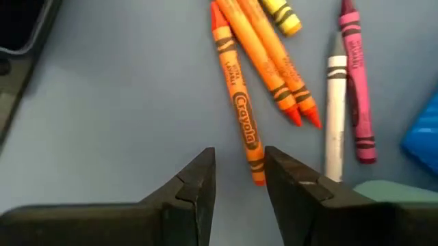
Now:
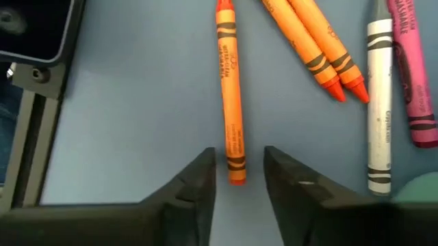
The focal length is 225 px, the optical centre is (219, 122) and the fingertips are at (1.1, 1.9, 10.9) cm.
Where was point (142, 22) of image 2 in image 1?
[128, 26]
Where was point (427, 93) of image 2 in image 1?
[369, 119]
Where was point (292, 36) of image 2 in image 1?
[260, 67]
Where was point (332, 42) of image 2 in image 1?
[292, 76]
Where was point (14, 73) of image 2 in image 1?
out of view
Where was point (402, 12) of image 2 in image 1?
[354, 52]
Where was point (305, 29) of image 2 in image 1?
[271, 62]
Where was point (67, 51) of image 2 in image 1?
[38, 44]
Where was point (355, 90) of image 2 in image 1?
[310, 117]
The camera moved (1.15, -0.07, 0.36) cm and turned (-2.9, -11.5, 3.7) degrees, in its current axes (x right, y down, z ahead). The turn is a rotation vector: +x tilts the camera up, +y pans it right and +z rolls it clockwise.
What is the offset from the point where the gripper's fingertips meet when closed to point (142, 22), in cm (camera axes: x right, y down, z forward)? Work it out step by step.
Same point in image 1: (128, 26)
Lens distortion: small
With the camera's turn undone = (128, 26) rotated by (2.9, 11.5, -3.7) degrees = (170, 23)
Parallax in x = 170 - 142 = 28 px
Pixels from centre = 170 - 219 = -49 px
Depth = (focal length · move right - pixels from centre · move ahead) / parallax = (225 · 1.15 - (-49) · 0.36) / 28 = (258.75 - (-17.64)) / 28 = 276.39 / 28 = 9.9 cm
Right of the camera = (x - centre x) · depth / focal length = (142 - 219) · 9.9 / 225 = -3.4 cm
Down from the camera = (y - centre y) · depth / focal length = (22 - 122) · 9.9 / 225 = -4.4 cm
Offset = (right, down, depth) - fingertips = (-3.4, -4.4, 9.9) - (1.1, 1.9, 10.9) = (-4.5, -6.3, -1.0) cm
Is that point where the fingertips would close? no
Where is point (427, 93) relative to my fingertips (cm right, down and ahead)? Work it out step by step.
Same point in image 1: (369, 119)
Lens distortion: small
With the camera's turn undone = (369, 119) rotated by (2.9, 11.5, -3.7) degrees = (445, 93)
Parallax in x = 445 - 427 = 18 px
Pixels from centre = 445 - 219 = 226 px
Depth = (focal length · move right - pixels from centre · move ahead) / parallax = (225 · 1.15 - 226 · 0.36) / 18 = (258.75 - 81.36) / 18 = 177.39 / 18 = 9.9 cm
Right of the camera ≈ 9.3 cm
Down from the camera ≈ -1.3 cm
Offset = (right, down, depth) - fingertips = (9.3, -1.3, 9.9) - (1.1, 1.9, 10.9) = (8.2, -3.2, -1.0) cm
Is that point where the fingertips would close? no
